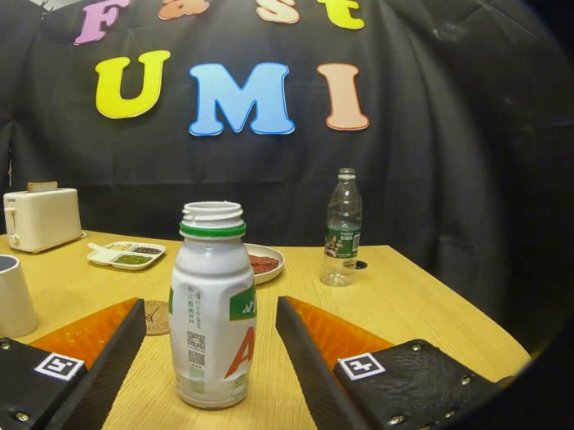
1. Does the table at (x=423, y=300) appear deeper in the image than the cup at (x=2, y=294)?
Yes.
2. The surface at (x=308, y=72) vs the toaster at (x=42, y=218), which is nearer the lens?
The toaster at (x=42, y=218).
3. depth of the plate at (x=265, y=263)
~51.9cm.
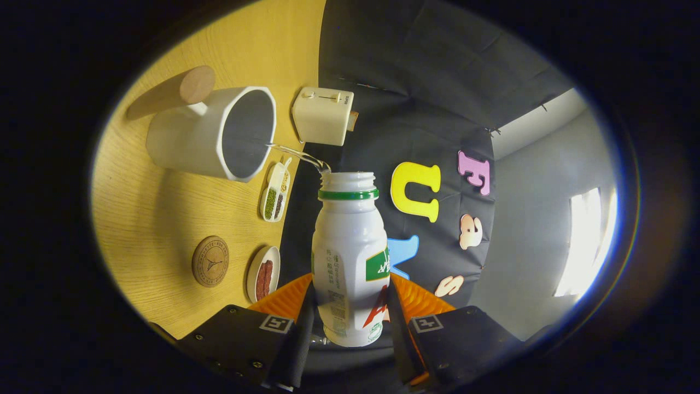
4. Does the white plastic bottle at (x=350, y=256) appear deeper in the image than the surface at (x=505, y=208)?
No.
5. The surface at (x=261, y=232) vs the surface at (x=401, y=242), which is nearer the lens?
The surface at (x=261, y=232).
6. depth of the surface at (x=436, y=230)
~88.7cm.
